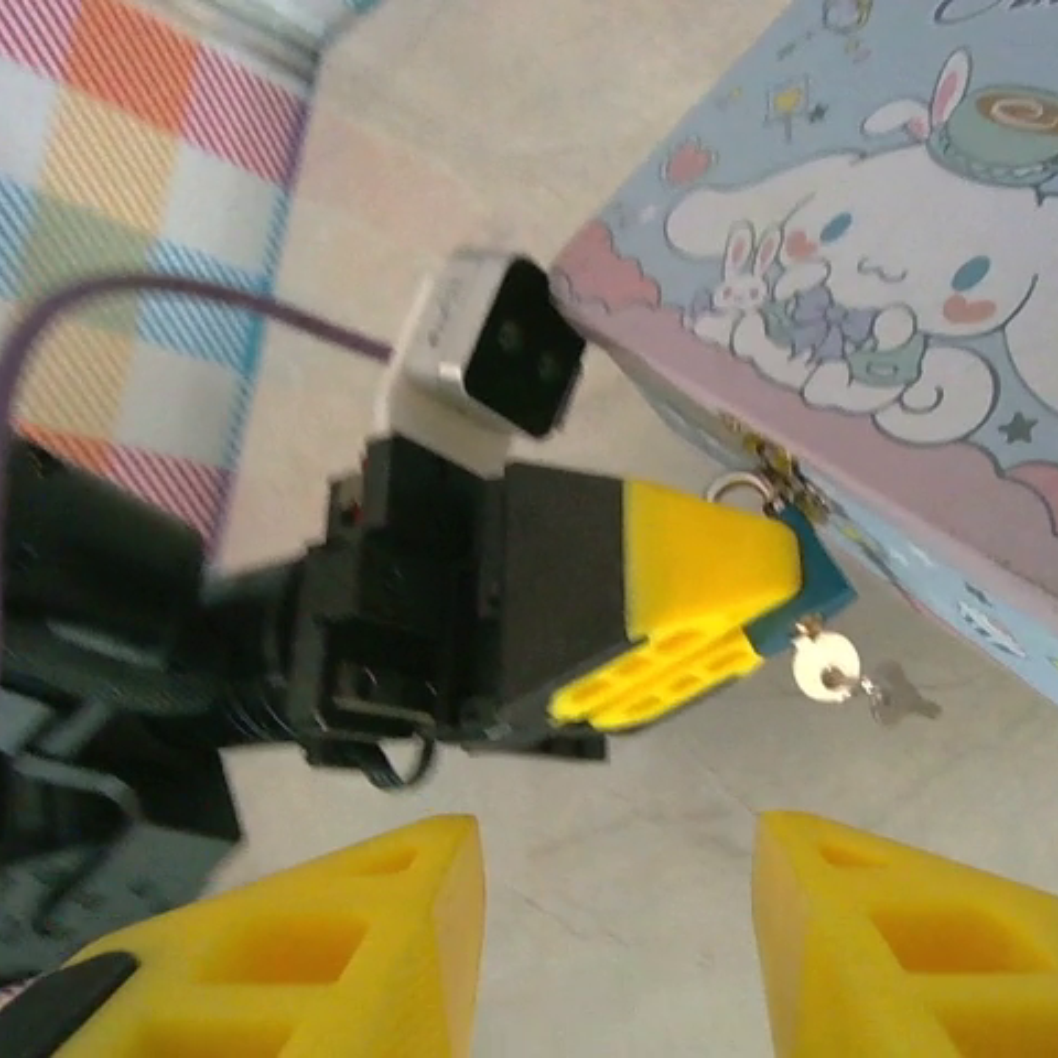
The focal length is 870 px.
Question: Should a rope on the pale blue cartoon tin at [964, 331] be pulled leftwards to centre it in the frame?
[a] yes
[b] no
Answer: [a] yes

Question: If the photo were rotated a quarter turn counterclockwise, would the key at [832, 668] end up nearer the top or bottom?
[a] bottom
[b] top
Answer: [b] top

